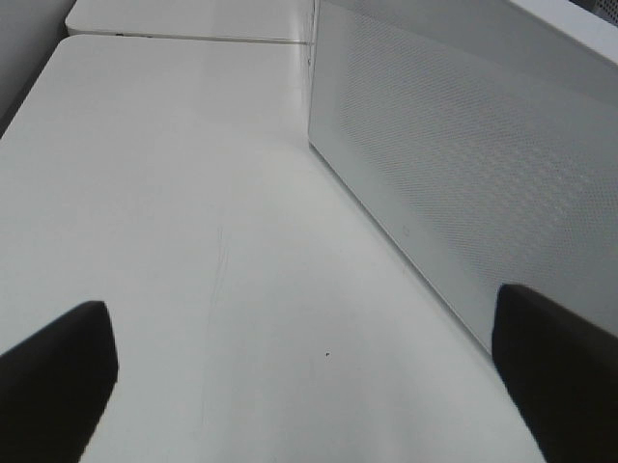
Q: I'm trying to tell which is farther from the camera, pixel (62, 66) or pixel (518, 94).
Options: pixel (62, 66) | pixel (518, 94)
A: pixel (62, 66)
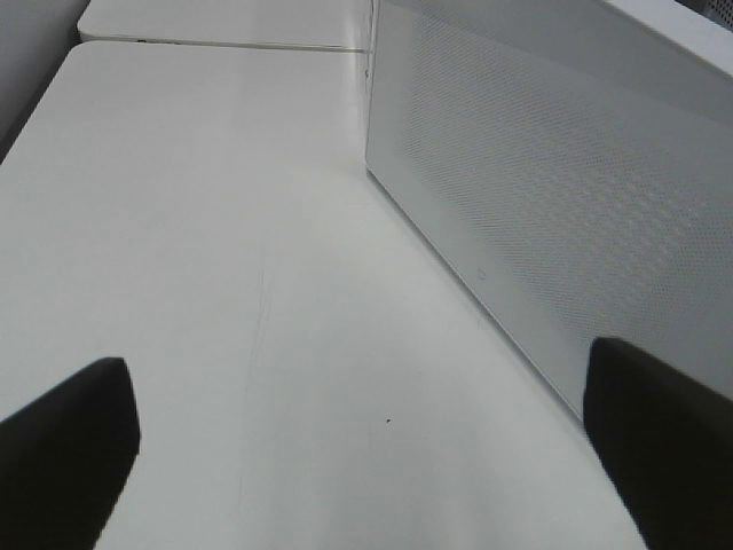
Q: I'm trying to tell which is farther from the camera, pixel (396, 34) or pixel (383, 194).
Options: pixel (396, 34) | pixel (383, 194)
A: pixel (383, 194)
